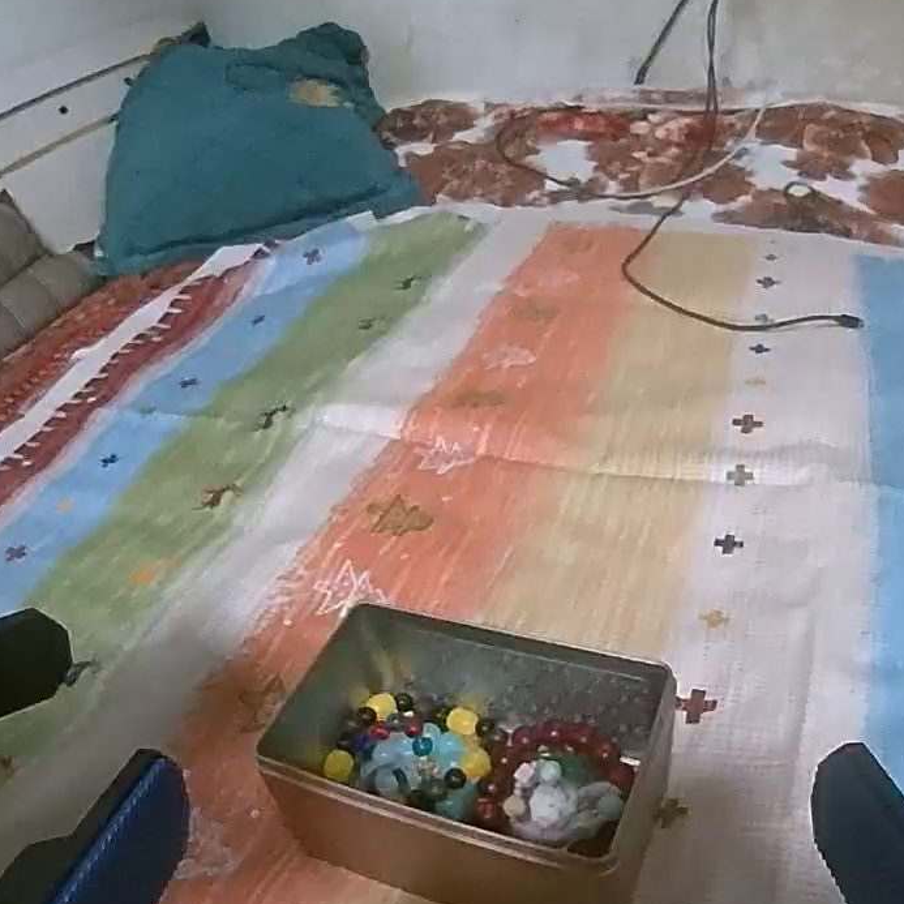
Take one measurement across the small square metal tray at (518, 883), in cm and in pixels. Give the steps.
True span ≈ 11.0 cm
Edge pixels: (423, 894), (502, 633)
Apparent span = √((502 − 423)² + (894 − 633)²) = 273 px
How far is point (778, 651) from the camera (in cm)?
37.5
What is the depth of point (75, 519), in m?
0.515
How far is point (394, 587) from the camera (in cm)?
43.2
